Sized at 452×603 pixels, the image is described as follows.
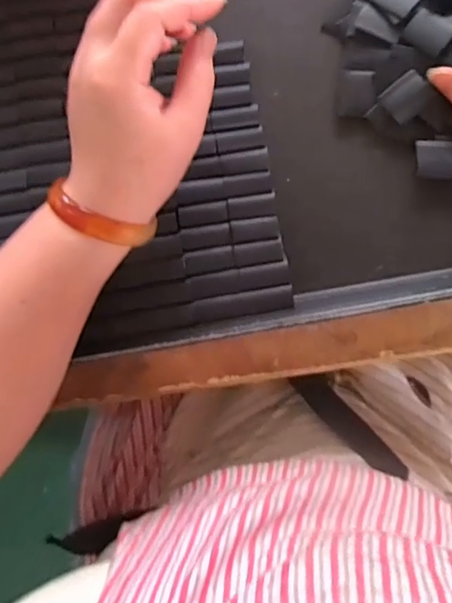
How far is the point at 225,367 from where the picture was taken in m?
0.40

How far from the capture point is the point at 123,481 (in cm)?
48.0

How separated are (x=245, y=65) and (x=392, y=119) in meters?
0.11

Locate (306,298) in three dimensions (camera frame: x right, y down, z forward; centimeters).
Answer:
(5.4, -0.7, 36.5)

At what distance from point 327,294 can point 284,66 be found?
159 millimetres

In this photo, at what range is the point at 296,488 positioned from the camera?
33.0cm

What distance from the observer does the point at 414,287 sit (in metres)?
0.35

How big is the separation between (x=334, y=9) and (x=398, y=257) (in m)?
0.18

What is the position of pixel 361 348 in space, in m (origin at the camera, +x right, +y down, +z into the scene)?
(0.094, 0.026, 0.390)

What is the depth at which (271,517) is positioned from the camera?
313 mm

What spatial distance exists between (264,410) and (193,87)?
271 mm

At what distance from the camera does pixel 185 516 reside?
0.35m

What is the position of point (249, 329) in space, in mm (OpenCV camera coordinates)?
(16, 12, 359)

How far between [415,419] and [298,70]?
0.28m

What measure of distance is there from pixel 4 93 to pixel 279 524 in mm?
309

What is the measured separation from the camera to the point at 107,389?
0.41 m

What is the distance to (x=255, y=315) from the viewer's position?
0.36m

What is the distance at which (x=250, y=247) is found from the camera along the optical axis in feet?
1.17
